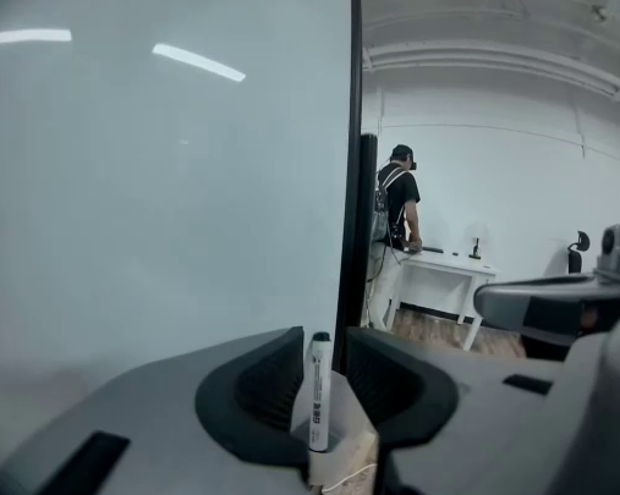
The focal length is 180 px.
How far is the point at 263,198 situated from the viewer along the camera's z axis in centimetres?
10.1

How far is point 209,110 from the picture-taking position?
6.6 cm

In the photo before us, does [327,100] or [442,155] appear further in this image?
[442,155]

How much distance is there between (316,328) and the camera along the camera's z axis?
16.8cm

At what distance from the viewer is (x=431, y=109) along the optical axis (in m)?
1.60

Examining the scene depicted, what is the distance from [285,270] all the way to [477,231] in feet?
7.33

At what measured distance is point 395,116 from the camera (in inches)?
73.10

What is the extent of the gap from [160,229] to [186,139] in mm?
38

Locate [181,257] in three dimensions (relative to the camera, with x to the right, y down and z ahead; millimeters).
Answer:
(-56, 5, 73)

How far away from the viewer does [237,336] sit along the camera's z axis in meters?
0.10

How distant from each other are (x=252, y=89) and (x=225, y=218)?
0.07m

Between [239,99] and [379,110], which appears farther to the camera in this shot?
[379,110]

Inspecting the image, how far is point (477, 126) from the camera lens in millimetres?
1337

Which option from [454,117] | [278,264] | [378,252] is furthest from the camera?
[454,117]

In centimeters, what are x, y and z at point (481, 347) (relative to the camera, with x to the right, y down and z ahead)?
(158.5, 98.3, 122.0)

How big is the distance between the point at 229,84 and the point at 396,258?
1.44 m

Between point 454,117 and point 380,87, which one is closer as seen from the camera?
point 454,117

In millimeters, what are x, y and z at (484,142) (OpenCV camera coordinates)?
(1893, -1136, 1329)

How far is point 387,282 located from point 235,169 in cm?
150.5

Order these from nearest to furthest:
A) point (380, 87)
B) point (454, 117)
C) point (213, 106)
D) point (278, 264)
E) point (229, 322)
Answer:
point (213, 106) → point (229, 322) → point (278, 264) → point (454, 117) → point (380, 87)

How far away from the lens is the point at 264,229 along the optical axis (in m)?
0.11

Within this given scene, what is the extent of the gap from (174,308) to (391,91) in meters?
2.94

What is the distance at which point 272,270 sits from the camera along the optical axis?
116mm
